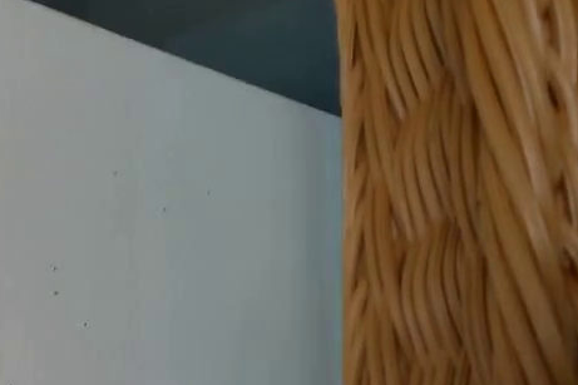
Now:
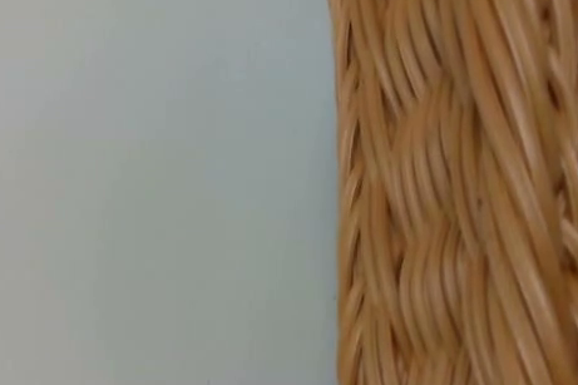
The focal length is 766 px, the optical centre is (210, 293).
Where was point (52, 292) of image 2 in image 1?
out of view
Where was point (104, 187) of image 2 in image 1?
out of view
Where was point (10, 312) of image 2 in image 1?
out of view
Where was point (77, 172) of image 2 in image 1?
out of view
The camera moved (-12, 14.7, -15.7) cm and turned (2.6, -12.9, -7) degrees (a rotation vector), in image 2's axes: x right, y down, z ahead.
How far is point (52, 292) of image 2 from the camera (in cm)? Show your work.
In image 1: out of view, so can't triangulate
Depth by eye ≈ 26.1 cm
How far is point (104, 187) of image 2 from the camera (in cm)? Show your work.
In image 1: out of view, so can't triangulate
Depth by eye ≈ 27.6 cm
